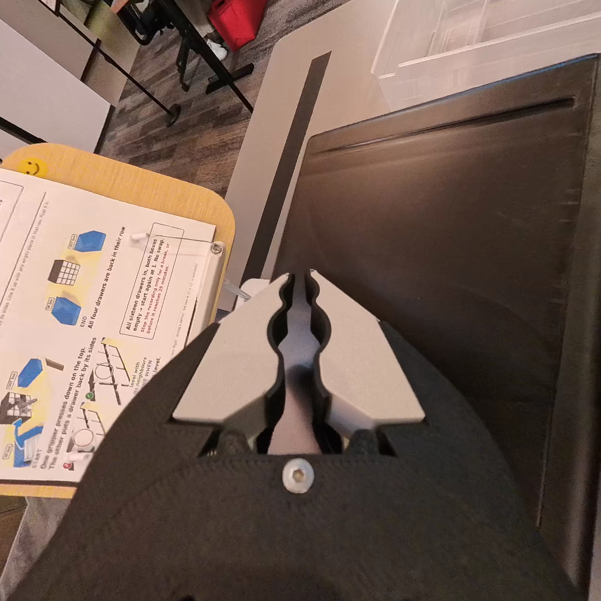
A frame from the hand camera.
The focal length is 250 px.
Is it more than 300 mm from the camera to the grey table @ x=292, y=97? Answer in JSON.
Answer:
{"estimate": true}
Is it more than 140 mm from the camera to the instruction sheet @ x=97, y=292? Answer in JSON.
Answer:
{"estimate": true}
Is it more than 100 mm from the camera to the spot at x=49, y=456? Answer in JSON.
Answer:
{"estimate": true}
